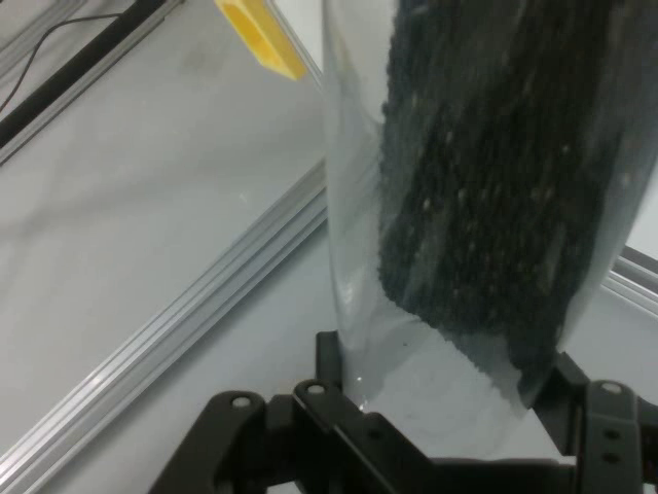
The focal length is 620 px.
Input: How far does the spot at pixel x=84, y=188 lie from the point of view of this shot?
1: 0.69 m 2: 1.32 m
Output: 2
Input: How far does the spot at pixel x=15, y=204 lie from the point of view of this shot?
1: 1.39 m 2: 2.91 m
Output: 1
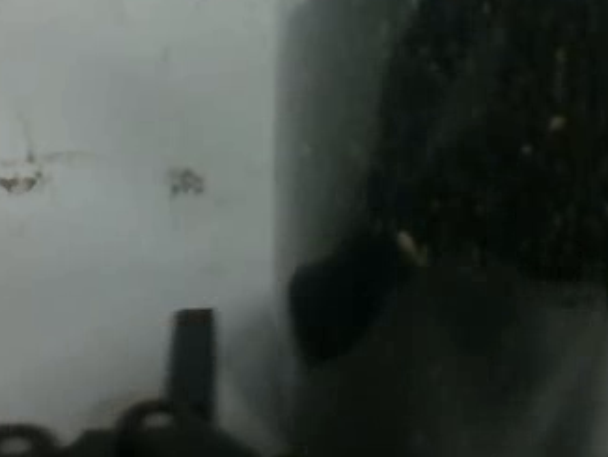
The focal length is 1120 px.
Input: How far does the spot at pixel x=105, y=250 lie from the point of view of this shot?
1: 0.11 m 2: 0.23 m
Output: 2
Input: How far does the spot at pixel x=4, y=45 lie from the point of view of this shot?
1: 0.45 m 2: 0.26 m
Output: 2
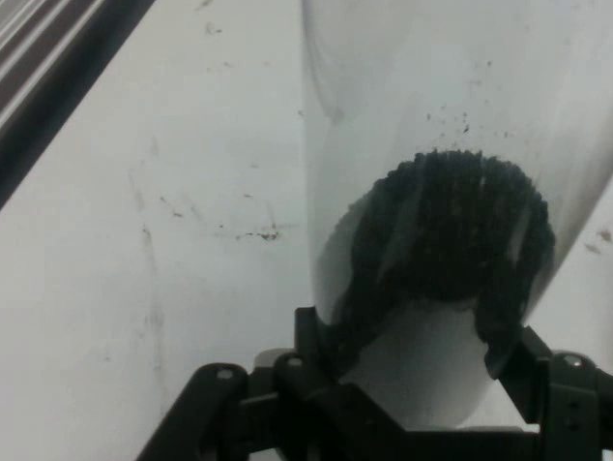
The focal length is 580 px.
Input: How far does the spot at pixel x=65, y=407 lie from the point of view of this shot?
1: 0.12 m 2: 0.25 m
Output: 2
Input: How far does the spot at pixel x=314, y=170 lie from the point of view of this shot?
1: 0.32 m 2: 1.30 m 3: 0.65 m 4: 2.62 m
Output: 1
